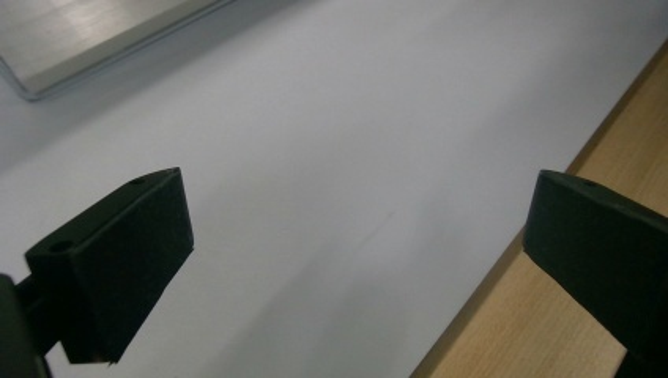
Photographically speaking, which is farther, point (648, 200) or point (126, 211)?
point (648, 200)

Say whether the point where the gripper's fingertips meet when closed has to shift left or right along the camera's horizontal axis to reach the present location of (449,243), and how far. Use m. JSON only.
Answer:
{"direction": "right", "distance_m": 0.039}

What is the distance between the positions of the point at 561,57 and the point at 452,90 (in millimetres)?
77

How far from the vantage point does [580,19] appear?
22.9 centimetres

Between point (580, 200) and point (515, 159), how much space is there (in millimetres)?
115

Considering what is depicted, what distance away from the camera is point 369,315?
130mm

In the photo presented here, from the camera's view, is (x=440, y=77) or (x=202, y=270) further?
(x=440, y=77)

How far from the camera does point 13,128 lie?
19.5 centimetres

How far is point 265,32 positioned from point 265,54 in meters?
0.026

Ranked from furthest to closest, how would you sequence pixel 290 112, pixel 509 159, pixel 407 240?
pixel 290 112 → pixel 509 159 → pixel 407 240

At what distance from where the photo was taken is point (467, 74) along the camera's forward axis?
0.669 ft

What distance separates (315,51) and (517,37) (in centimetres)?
13.3

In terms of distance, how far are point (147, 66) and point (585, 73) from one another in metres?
0.271

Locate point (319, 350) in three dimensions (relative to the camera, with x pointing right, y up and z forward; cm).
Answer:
(-0.6, -5.9, 12.4)

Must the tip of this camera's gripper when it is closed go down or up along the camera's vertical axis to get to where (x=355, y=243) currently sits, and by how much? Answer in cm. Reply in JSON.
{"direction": "down", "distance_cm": 2.1}

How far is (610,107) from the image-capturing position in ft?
0.606

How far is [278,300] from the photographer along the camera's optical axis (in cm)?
13.5

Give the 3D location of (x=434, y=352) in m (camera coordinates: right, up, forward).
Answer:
(0.037, -0.060, 0.125)

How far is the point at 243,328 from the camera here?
0.129 m

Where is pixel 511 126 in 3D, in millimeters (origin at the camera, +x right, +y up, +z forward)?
(94, 33, 180)

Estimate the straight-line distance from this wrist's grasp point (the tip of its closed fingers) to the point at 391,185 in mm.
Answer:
54

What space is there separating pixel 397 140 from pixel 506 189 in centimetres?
5.7

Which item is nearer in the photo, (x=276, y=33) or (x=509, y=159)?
(x=509, y=159)

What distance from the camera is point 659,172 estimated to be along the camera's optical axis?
172mm

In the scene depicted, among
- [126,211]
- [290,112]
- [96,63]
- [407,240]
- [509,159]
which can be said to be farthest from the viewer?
[96,63]

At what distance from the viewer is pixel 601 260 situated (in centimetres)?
6.1

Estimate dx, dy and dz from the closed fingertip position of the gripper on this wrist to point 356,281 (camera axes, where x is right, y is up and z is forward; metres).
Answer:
(-0.001, -0.035, 0.026)
